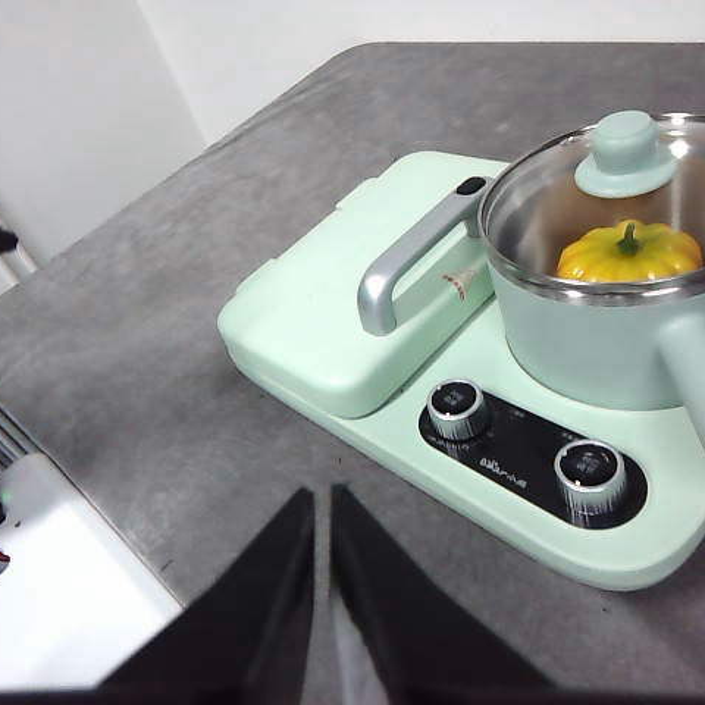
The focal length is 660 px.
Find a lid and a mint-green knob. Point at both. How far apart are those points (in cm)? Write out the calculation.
Lid: at (696, 175), depth ≈ 38.1 cm
Mint-green knob: at (627, 162), depth ≈ 33.6 cm
Offset across the image ≈ 6.0 cm
Depth offset = 38.1 - 33.6 = 4.5 cm
Distance = √(offset across the image² + depth offset²) = √(6.0² + 4.5²) = 7.5 cm
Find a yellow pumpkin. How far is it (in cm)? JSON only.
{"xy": [632, 250], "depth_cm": 38.6}
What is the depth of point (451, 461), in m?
0.383
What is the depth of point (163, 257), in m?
0.799
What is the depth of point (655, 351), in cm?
33.2
